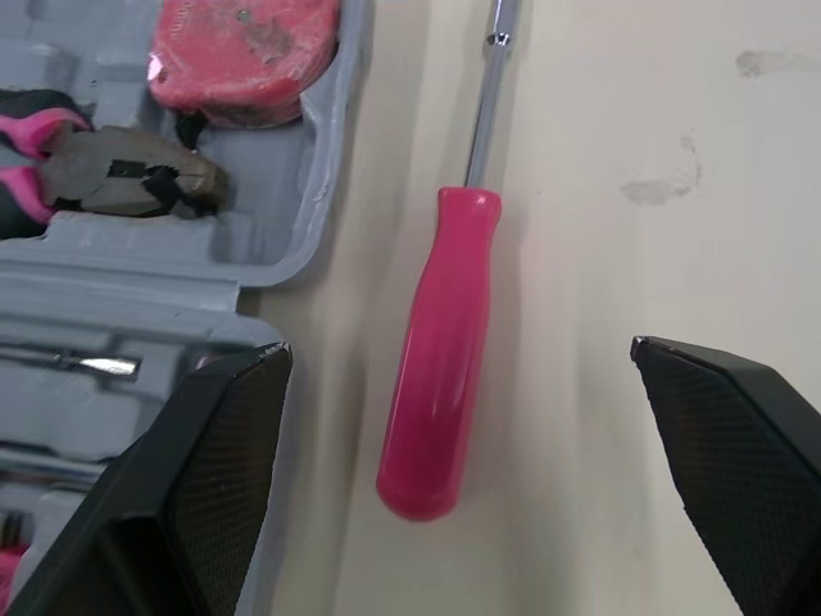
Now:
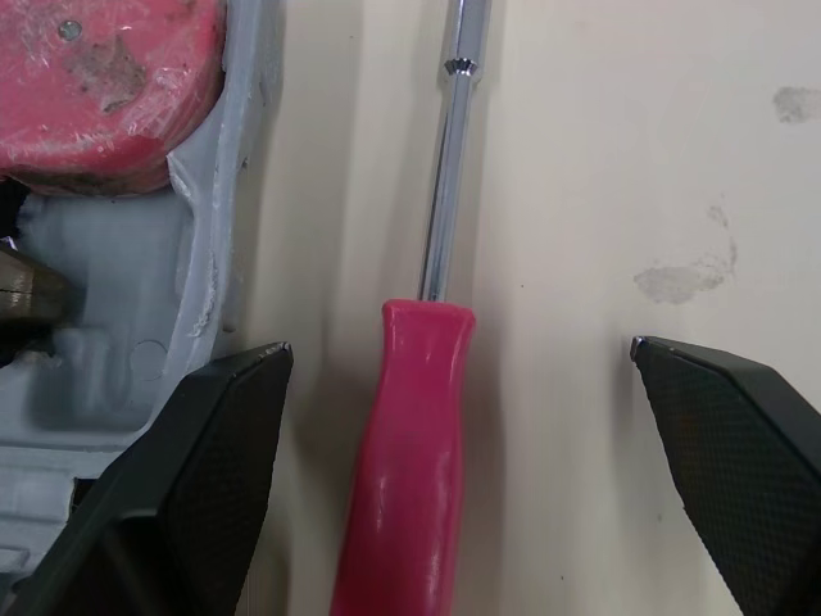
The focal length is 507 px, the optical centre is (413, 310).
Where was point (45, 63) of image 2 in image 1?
[228, 37]
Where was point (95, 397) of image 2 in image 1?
[247, 248]
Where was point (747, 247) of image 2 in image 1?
[709, 166]
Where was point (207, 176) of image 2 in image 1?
[326, 105]
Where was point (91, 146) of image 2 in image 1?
[256, 85]
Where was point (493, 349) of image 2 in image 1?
[515, 234]
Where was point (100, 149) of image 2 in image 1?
[262, 87]
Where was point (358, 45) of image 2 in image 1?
[426, 28]
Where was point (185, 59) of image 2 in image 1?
[316, 30]
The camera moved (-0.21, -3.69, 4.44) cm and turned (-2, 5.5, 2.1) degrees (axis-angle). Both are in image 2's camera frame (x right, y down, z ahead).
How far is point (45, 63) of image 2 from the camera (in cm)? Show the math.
Match in image 1: (228, 37)
Lens distortion: small
Corrected for the turn = (228, 37) rotated by (2, -5.5, -2.1) degrees = (155, 10)
Parallax in x = 155 - 45 = 110 px
Pixels from centre = 155 - 413 = -258 px
Depth = (focal length * move right - pixels from centre * move ahead) / parallax = (507 * (-0.21) - (-258) * 4.44) / 110 = (-106.47 - (-1145.52)) / 110 = 1039.05 / 110 = 9.4 cm
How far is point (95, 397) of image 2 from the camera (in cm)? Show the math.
Match in image 1: (247, 248)
Lens distortion: small
Corrected for the turn = (247, 248) rotated by (2, -5.5, -2.1) degrees = (188, 235)
Parallax in y = 235 - 397 = -162 px
Pixels from centre = 235 - 310 = -75 px
Depth = (focal length * move down - pixels from centre * move ahead) / parallax = (507 * (-3.69) - (-75) * 4.44) / (-162) = (-1870.83 - (-333)) / (-162) = -1537.83 / (-162) = 9.5 cm
